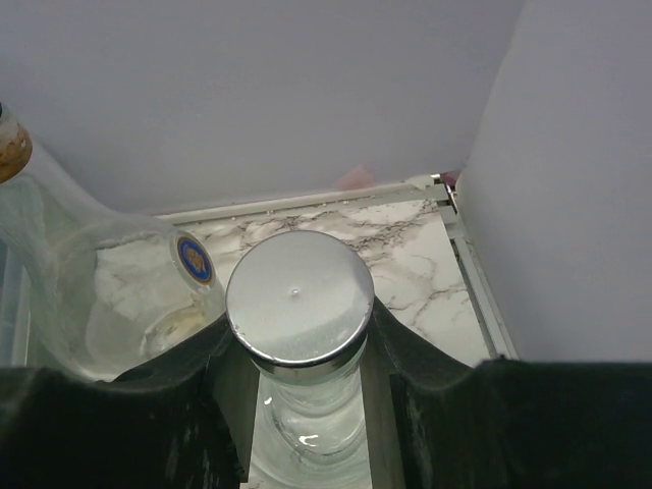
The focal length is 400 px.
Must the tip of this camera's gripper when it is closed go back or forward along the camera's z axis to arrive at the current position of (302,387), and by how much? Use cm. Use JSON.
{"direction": "back", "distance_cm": 4.2}

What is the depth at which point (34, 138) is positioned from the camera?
0.309 metres

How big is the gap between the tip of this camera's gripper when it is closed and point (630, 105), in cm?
20.4

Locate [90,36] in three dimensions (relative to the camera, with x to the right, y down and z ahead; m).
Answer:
(-0.155, -0.137, 0.256)

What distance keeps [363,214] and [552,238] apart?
0.169 m

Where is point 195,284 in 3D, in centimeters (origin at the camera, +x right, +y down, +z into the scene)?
(-6.8, 1.9, 20.2)

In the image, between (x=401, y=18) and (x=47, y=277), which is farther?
(x=401, y=18)

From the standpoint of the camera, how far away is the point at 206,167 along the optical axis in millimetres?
368

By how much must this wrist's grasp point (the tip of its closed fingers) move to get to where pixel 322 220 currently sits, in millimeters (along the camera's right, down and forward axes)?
(-1, -46, 243)

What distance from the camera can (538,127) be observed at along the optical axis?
0.953 feet

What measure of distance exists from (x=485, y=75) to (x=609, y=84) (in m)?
0.123

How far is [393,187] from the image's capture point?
418 millimetres

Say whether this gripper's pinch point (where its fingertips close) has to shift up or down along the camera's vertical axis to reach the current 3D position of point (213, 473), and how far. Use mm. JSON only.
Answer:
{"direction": "down", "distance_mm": 24}

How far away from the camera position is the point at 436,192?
429 mm

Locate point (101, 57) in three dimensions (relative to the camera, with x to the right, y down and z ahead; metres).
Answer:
(-0.155, -0.129, 0.268)

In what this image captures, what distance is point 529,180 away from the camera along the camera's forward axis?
31.0 centimetres

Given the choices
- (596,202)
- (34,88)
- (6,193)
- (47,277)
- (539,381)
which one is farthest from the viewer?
(34,88)

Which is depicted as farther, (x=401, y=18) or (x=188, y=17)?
(x=401, y=18)

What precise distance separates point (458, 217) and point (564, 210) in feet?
0.461

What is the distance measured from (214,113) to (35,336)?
0.200 metres

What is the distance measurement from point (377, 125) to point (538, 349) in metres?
0.234

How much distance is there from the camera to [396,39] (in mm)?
292

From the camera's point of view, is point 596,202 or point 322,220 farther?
point 322,220

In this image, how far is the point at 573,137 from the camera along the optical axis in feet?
0.845

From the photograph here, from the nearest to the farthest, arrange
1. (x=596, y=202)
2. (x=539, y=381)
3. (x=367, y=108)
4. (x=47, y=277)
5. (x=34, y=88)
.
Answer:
(x=539, y=381), (x=47, y=277), (x=596, y=202), (x=34, y=88), (x=367, y=108)

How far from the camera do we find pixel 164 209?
40.2 centimetres

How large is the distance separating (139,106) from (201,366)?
0.939 feet
